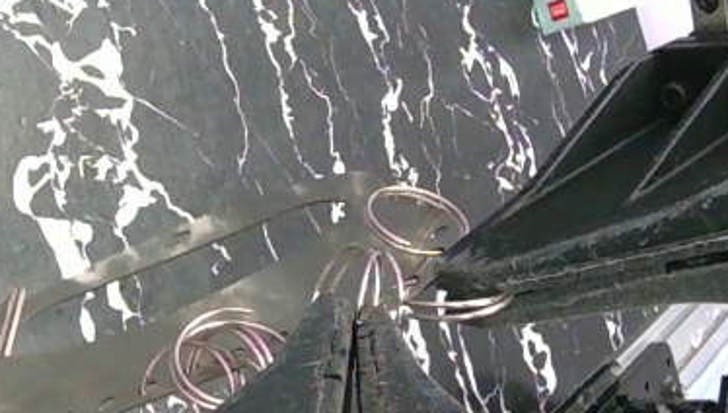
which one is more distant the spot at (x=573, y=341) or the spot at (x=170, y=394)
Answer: The more distant is the spot at (x=573, y=341).
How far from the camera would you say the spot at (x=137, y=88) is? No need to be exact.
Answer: It's about 32 cm away.
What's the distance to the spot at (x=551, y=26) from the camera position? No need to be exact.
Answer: Roughly 55 cm.
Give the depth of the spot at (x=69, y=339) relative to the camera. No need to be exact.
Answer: About 28 cm from the camera.
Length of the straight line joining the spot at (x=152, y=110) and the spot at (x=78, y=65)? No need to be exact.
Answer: About 3 cm, straight-line.
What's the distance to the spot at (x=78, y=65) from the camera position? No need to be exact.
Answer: Somewhere near 30 cm.
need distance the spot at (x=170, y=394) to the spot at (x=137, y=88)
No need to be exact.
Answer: I'd say 12 cm.
